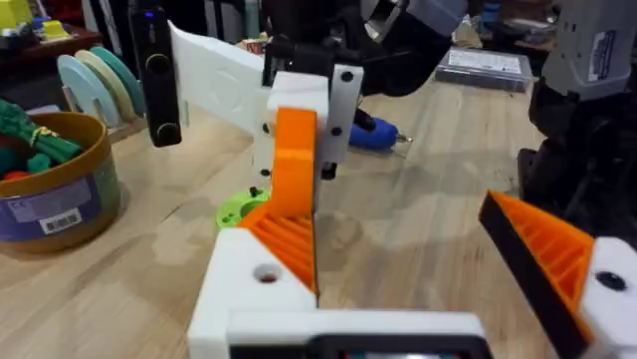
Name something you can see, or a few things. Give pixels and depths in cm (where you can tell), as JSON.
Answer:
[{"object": "bucket", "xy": [50, 189], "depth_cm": 32.5}, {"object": "blue screwdriver", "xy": [373, 135]}, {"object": "green disc", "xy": [240, 210]}]

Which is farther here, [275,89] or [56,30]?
[56,30]

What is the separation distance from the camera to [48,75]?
1.44 metres

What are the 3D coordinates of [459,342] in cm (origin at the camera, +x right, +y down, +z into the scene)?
(3.2, 3.5, 8.0)

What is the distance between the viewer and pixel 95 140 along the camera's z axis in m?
0.42

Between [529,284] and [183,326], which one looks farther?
[183,326]

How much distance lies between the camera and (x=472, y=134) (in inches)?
23.89

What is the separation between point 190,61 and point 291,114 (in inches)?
5.90

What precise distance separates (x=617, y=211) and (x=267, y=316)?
0.46 meters

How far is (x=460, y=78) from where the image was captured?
78.5 cm

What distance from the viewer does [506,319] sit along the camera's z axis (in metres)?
0.33

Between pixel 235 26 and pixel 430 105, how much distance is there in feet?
7.09

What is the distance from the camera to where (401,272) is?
365 millimetres

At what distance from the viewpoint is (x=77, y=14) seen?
102.21 inches

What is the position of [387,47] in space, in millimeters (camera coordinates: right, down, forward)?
(65, -121, 325)

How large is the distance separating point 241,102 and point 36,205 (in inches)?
8.55

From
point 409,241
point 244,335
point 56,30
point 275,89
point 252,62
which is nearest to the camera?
point 244,335

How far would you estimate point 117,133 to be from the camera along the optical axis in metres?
0.55
